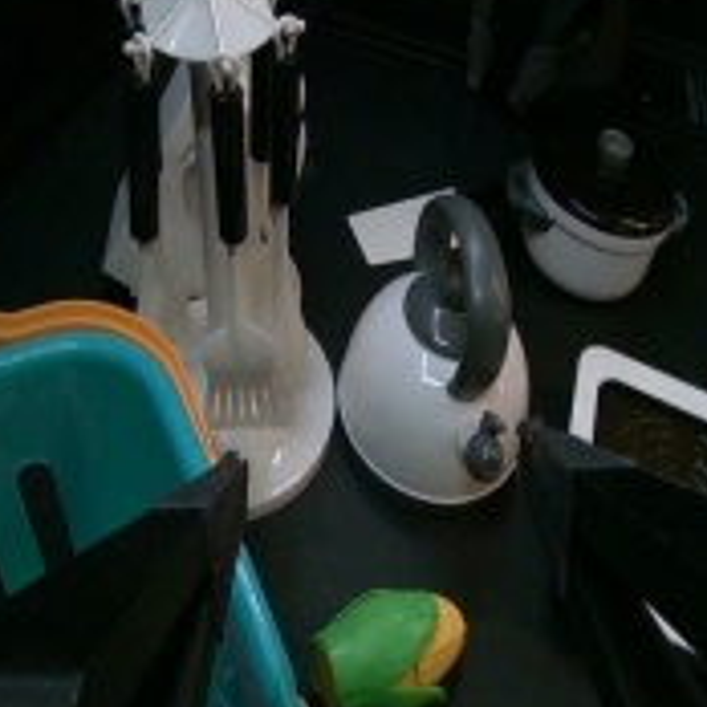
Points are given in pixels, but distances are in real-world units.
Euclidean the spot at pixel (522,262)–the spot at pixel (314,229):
6.6 in.
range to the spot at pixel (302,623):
13.0 in.
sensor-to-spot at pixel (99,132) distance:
21.8 in.
